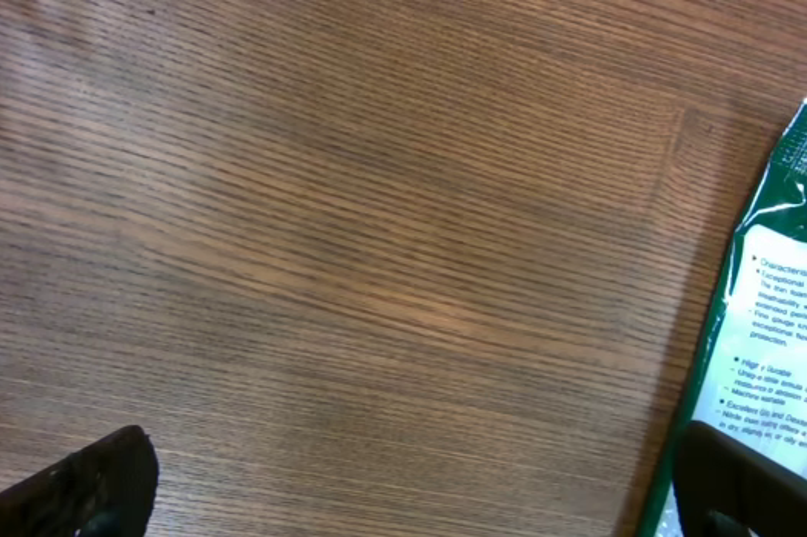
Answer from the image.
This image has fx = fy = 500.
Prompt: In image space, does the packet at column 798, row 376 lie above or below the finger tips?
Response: above

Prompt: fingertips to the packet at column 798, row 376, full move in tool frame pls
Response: right by 13.7cm, down by 3.6cm, forward by 7.1cm

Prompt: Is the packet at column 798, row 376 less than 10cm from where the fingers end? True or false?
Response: false

